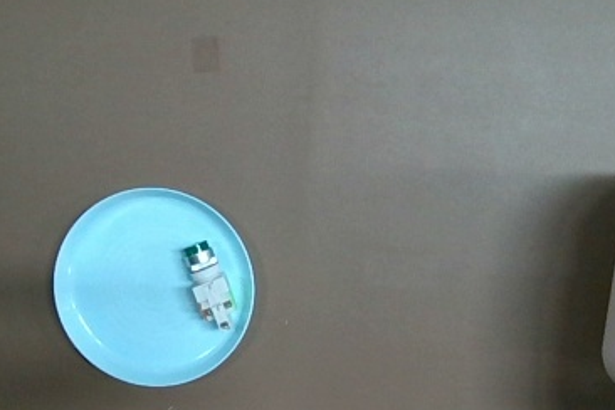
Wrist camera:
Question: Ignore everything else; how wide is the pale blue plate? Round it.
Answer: Edge to edge, the pale blue plate spans 18 cm.

